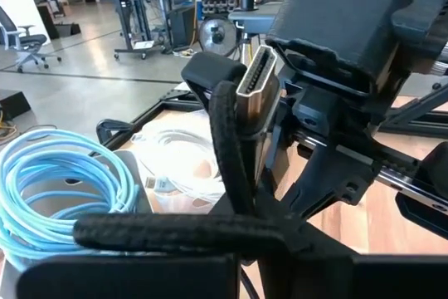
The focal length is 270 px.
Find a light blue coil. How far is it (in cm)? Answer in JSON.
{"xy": [32, 236], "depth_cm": 23.5}
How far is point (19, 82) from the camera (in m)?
3.93
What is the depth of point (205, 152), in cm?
41.0
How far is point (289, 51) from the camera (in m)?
0.12
